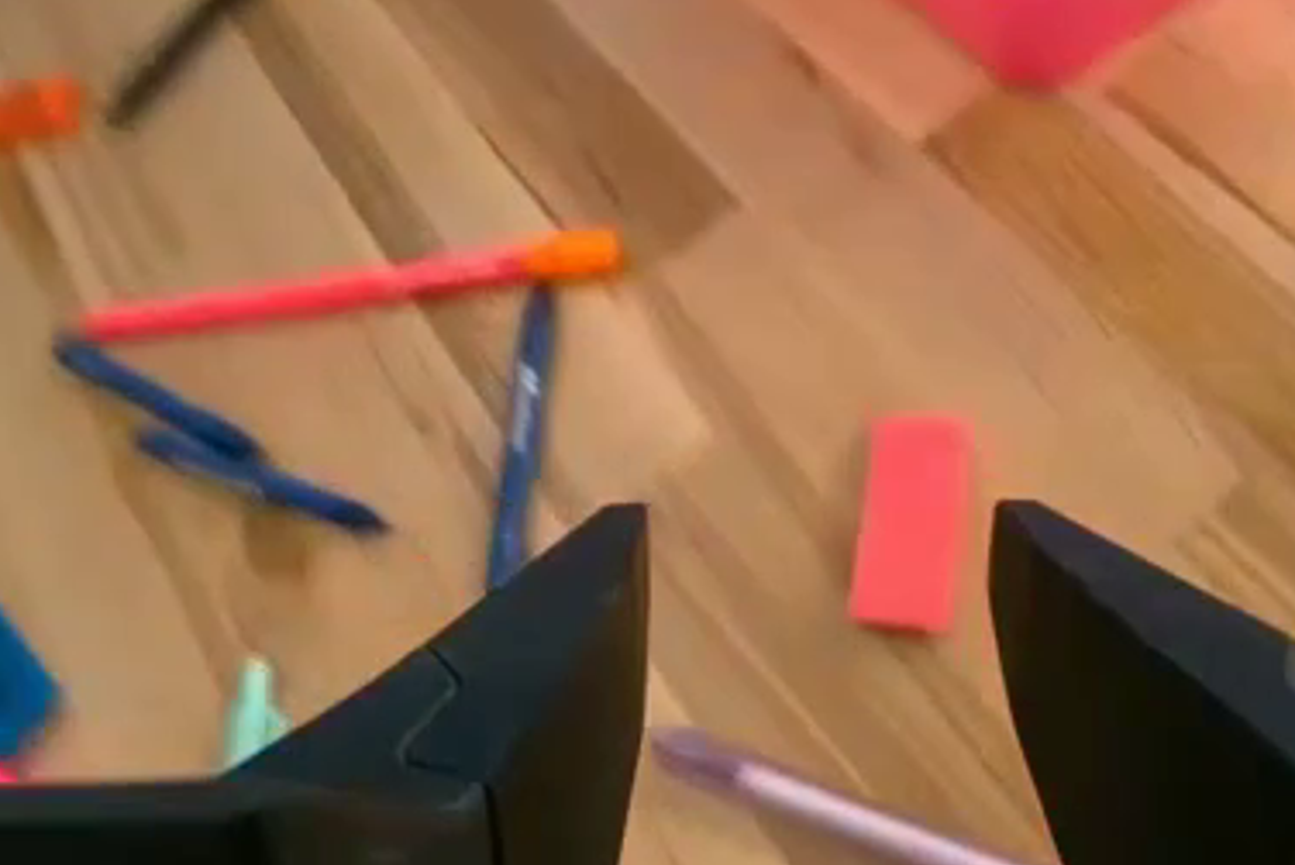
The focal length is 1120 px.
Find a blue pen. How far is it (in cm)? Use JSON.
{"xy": [535, 349], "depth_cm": 29.8}
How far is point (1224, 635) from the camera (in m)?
0.076
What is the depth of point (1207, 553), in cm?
23.7
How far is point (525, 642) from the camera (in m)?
0.075
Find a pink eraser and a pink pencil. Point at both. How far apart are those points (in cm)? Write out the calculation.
Pink eraser: at (924, 442), depth ≈ 26.2 cm
Pink pencil: at (580, 253), depth ≈ 30.5 cm
Gap across the image ≈ 9.9 cm
Depth gap = 30.5 - 26.2 = 4.3 cm
Straight-line distance = √(gap across the image² + depth gap²) = √(9.9² + 4.3²) = 10.8 cm
